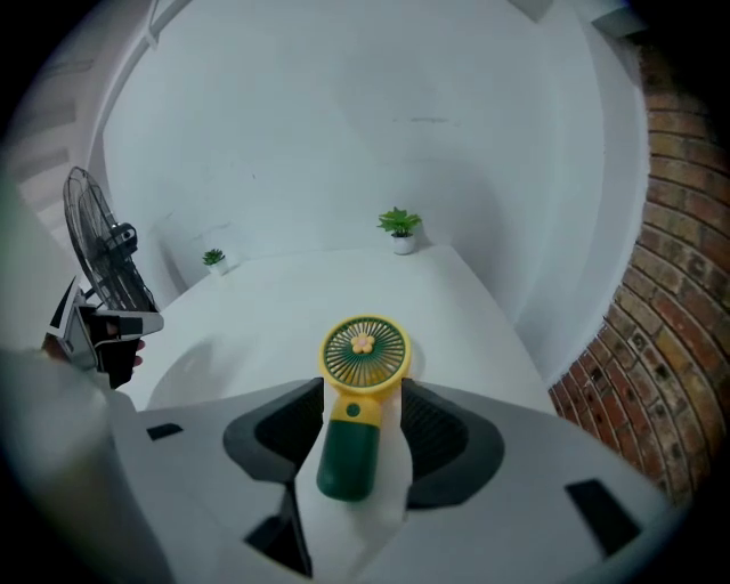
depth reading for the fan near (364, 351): 119 millimeters
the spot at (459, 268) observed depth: 310 millimeters
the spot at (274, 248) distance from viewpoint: 489 millimeters
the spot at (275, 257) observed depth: 492 millimeters
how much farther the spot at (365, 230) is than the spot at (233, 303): 125 millimeters
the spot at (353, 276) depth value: 329 millimeters
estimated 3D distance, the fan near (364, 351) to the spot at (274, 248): 501 millimeters
